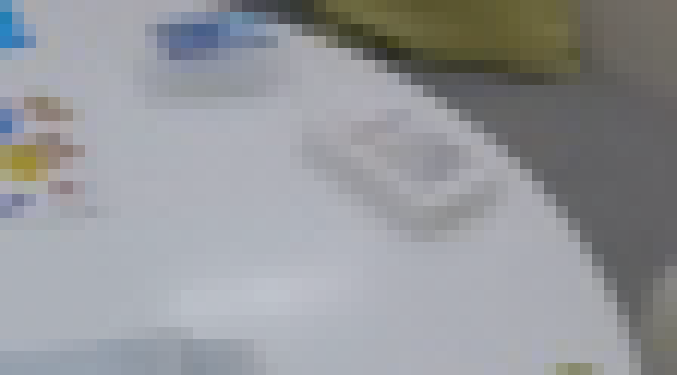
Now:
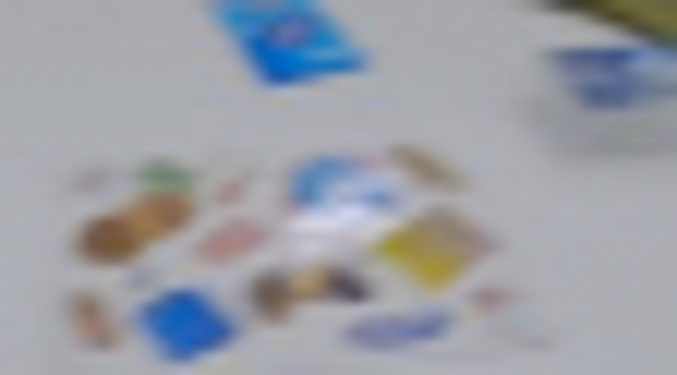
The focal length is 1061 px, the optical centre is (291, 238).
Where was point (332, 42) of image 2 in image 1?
[10, 29]
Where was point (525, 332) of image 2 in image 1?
[86, 208]
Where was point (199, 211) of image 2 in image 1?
out of view
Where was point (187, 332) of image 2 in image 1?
out of view
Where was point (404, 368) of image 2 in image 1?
out of view
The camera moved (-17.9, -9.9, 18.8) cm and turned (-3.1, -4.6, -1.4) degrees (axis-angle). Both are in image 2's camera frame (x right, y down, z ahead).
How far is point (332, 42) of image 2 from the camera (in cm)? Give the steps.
Match in image 1: (10, 29)
Lens distortion: too large to triangulate
Estimated depth: about 64.1 cm
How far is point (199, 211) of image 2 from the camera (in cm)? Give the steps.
Match in image 1: out of view, so can't triangulate
Estimated depth: about 51.6 cm
